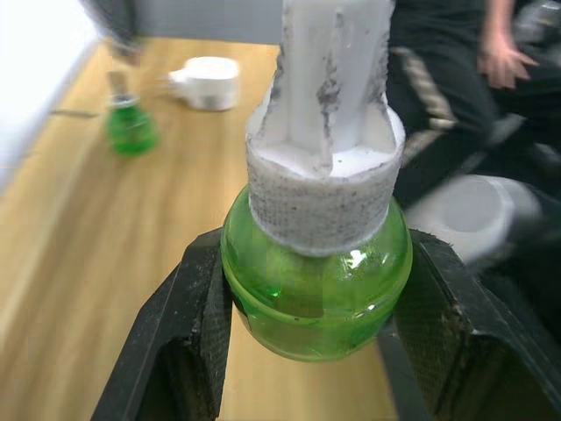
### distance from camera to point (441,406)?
2.5 inches

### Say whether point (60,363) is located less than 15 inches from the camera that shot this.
yes

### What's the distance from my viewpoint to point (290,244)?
2.4 inches

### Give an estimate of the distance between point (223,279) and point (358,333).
1.2 inches

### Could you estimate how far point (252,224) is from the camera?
2.6 inches

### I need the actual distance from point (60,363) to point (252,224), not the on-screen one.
7.8 inches

